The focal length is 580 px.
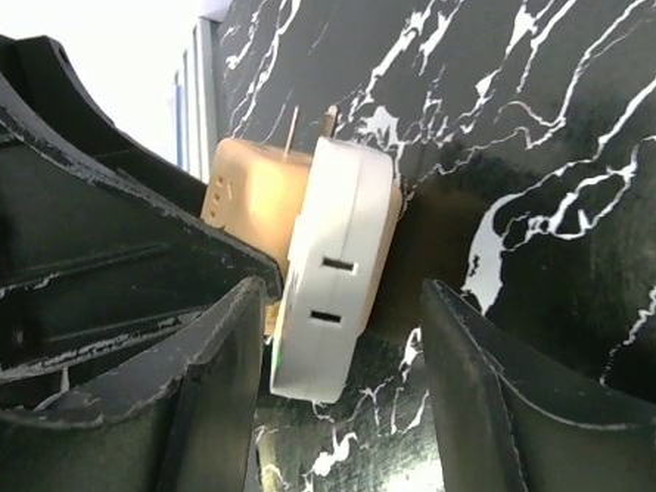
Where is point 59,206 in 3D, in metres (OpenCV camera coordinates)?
(-0.072, -0.011, 0.156)

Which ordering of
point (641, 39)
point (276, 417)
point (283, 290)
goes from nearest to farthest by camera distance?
point (641, 39)
point (283, 290)
point (276, 417)

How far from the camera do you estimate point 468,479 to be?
9.5 cm

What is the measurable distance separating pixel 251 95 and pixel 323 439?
22.1cm

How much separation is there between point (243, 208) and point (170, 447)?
114 mm

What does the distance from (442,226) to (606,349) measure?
6.8cm

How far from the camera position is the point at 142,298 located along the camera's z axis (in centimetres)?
16.6

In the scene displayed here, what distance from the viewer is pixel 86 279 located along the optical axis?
16.2 centimetres

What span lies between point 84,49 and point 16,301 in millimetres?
454

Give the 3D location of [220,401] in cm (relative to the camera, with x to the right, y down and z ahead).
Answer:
(-1.8, 2.7, 10.1)

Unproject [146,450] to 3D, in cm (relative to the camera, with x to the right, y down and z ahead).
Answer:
(-2.1, 2.3, 6.7)

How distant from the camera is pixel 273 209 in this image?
0.580ft

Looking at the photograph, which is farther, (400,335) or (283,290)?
(400,335)

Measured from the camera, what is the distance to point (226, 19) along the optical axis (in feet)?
1.44

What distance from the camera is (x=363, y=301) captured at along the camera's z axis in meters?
0.14

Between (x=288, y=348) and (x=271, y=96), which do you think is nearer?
(x=288, y=348)

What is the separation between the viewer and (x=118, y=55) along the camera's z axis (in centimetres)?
54.8

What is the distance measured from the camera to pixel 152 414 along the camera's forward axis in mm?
70

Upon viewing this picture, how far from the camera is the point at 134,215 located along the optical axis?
16.0 centimetres

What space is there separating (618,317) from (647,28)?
6.7cm

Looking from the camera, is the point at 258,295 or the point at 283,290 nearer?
the point at 258,295

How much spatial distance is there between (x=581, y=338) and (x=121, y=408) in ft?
0.35

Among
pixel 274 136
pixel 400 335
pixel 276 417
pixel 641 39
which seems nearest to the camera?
pixel 641 39
